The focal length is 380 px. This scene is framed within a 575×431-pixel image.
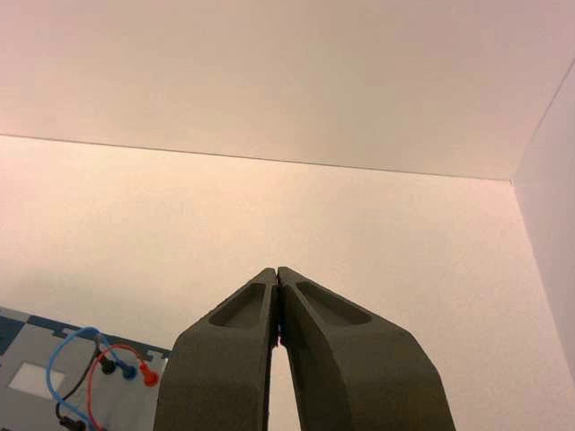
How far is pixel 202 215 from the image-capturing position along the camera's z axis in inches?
23.71

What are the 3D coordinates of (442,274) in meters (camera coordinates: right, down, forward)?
(0.207, 0.080, 0.535)

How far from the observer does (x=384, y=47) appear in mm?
526

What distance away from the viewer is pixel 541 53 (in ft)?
1.670

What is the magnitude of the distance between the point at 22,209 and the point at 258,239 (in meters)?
0.410

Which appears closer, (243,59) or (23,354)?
(23,354)

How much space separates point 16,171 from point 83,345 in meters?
0.480

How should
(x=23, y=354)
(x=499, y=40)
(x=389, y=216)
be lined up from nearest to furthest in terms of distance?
(x=23, y=354), (x=499, y=40), (x=389, y=216)

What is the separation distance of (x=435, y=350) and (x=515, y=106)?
1.170 ft

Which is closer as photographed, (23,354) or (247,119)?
(23,354)

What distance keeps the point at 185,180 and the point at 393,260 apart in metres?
0.366

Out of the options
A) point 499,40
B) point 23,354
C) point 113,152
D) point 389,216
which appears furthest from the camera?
point 113,152

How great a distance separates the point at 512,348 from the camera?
468mm

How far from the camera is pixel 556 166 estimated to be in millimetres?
531

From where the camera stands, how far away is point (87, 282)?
1.691 feet

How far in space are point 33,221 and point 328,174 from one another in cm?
49.9

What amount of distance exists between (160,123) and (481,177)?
1.814 ft

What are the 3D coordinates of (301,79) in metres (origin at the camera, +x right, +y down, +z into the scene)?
(0.019, -0.204, 0.575)

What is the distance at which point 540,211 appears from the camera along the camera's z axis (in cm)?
55.9

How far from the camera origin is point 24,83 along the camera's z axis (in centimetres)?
64.7

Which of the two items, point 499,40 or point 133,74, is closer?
point 499,40

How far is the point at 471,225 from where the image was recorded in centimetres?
59.5

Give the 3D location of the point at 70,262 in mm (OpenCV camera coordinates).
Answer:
(-322, 70, 537)
